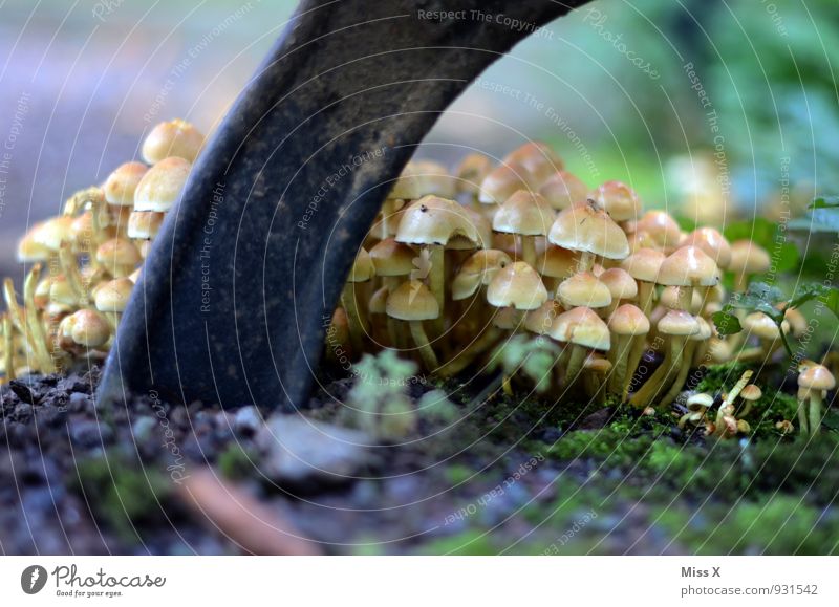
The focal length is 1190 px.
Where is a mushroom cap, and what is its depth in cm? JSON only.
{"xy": [435, 222], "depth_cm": 40.0}
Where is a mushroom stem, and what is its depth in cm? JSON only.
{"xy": [437, 282], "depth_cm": 42.3}
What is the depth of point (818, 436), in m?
0.414
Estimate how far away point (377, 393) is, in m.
0.397
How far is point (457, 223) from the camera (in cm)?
40.5
